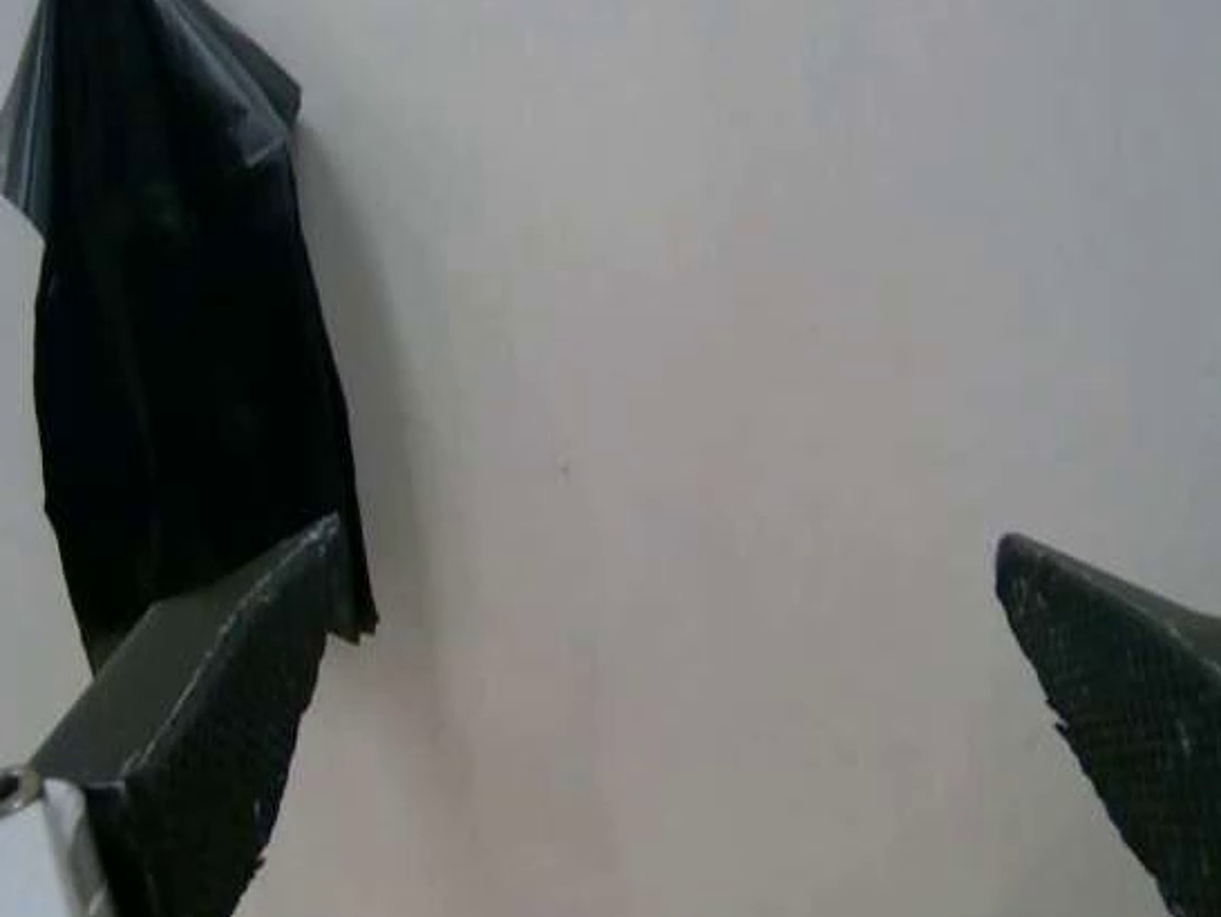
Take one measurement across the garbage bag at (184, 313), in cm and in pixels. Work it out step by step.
Actual size ≈ 16.9 cm
Opposite edges: (36, 336), (315, 294)
Apparent size = √((315 - 36)² + (336 - 294)²) = 282 px
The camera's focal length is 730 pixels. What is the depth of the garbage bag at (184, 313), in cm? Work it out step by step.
Distance from the camera = focal length · actual size / apparent size = 730 · 16.9 / 282 = 43.7 cm
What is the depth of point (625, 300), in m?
0.485
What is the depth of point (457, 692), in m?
0.568
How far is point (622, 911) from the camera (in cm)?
59.7
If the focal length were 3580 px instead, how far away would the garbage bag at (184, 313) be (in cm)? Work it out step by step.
Distance from the camera = focal length · actual size / apparent size = 3580 · 16.9 / 282 = 214.5 cm
